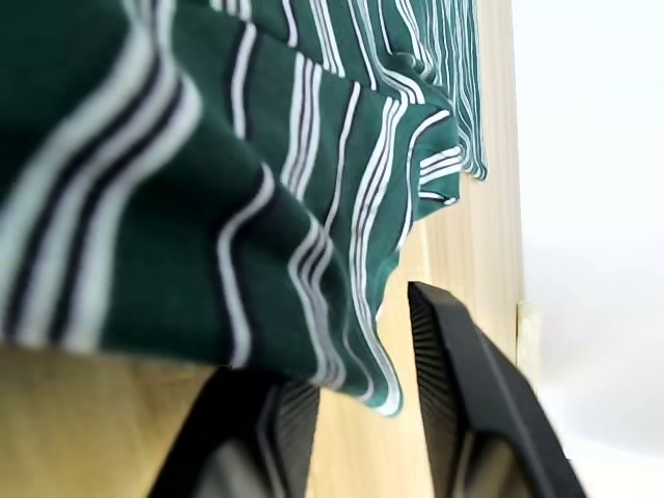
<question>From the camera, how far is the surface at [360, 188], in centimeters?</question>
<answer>12.5 cm</answer>
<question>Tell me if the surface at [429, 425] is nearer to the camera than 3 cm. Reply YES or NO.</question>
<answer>NO</answer>
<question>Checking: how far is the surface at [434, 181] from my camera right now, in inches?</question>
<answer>7.5 in</answer>
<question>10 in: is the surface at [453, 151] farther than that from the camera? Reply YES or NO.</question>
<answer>NO</answer>
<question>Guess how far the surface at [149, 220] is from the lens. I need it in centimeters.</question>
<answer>6.2 cm</answer>
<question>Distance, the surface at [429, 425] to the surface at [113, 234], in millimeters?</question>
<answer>76 mm</answer>
